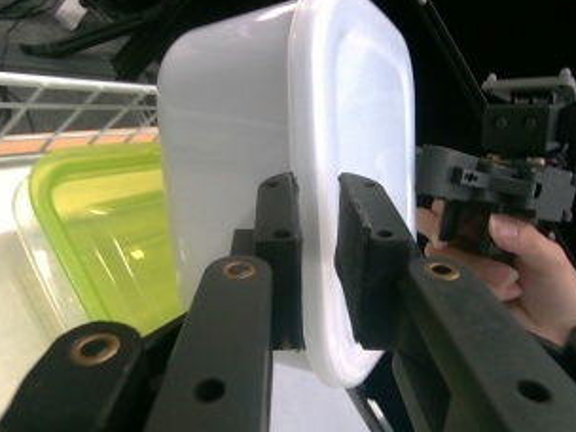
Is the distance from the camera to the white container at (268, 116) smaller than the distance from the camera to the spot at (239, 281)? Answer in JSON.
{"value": false}
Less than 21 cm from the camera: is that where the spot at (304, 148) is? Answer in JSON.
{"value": true}
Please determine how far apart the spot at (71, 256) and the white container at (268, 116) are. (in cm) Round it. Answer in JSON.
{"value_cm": 8}
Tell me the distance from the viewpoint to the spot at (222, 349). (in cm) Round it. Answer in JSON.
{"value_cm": 6}
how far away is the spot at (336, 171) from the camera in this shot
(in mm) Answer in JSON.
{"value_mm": 116}
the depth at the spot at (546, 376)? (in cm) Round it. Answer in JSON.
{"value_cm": 5}
